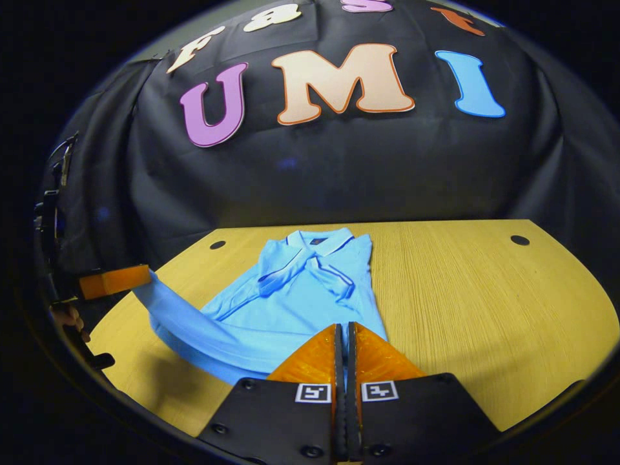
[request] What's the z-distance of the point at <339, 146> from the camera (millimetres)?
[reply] roughly 489 mm
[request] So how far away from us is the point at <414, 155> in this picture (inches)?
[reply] roughly 17.5 in
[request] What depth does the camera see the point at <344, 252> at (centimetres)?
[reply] roughly 42.8 cm
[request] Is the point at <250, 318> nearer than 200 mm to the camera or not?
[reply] no
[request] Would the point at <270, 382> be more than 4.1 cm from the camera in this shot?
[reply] yes
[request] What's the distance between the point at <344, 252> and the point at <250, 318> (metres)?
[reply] roughly 0.243 m
